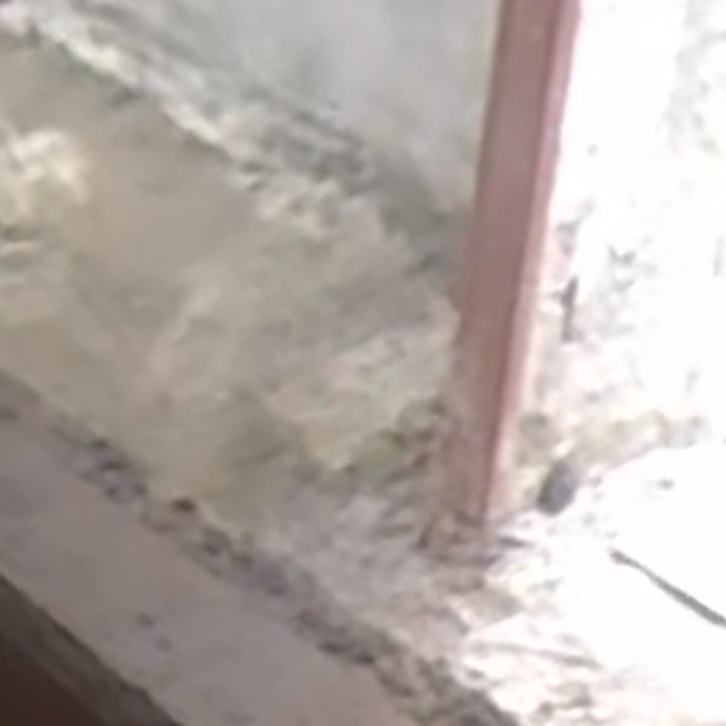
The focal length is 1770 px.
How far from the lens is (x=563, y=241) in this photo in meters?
2.370

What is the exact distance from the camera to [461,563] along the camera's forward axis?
262.0 cm

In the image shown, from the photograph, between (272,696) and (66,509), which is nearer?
(272,696)

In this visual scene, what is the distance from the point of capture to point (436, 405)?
2.806m

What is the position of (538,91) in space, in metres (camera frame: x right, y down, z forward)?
(0.208, -0.323, 2.200)

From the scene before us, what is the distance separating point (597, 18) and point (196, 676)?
1.722m

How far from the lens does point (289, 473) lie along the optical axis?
2.843 meters

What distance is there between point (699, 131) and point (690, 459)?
2.070 ft

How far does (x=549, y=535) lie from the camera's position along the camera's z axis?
278.2 centimetres

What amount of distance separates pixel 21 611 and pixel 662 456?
94.43 inches

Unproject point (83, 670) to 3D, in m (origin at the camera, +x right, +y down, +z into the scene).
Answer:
(-0.089, 0.098, 0.555)

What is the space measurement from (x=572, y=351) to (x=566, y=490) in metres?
0.266

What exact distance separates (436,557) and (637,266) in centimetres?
50.9

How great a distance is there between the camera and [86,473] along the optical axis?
665mm

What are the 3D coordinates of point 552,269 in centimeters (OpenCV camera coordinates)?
(24.8, -12.0, 238.7)

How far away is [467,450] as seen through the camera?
2.634m

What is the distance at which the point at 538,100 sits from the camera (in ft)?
7.249

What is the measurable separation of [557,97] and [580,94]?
59mm

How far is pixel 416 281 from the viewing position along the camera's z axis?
9.657 feet

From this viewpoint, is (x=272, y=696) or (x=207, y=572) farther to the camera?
(x=207, y=572)
